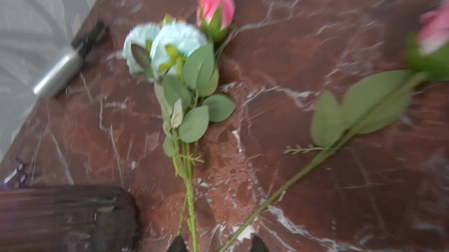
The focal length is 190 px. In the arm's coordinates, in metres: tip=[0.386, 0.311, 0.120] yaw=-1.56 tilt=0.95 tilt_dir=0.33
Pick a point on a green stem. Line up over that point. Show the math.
Green stem: at (419, 77)
Where the gripper would land: (256, 235)
Offset right in the image ≈ 0.154 m
Offset up in the image ≈ 0.115 m
Image right, in the arm's axes = (cos(yaw), sin(yaw)) = (cos(-1.56), sin(-1.56)) = (0.011, -1.000)
Image up, in the arm's axes = (-sin(yaw), cos(yaw)) = (1.000, 0.011)
Move = offset right × image right + offset up × image up = 0.154 × (0.011, -1.000) + 0.115 × (1.000, 0.011) = (0.117, -0.153) m
Goal = tip + move = (0.386, 0.311) + (0.117, -0.153) = (0.503, 0.158) m
Length of the move = √(0.117² + (-0.153)²) = 0.193 m
Lined up before the move (within 0.02 m)? 0.193 ≥ 0.02, so no
